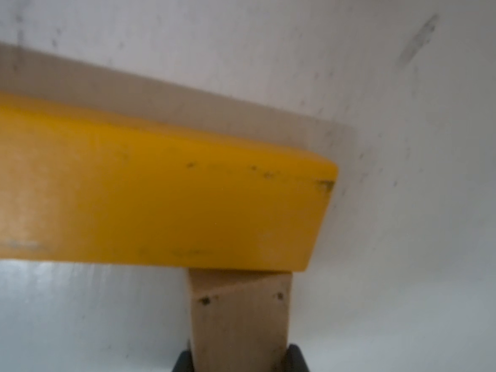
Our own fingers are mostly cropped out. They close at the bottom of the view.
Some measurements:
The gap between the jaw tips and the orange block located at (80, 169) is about 8 centimeters.
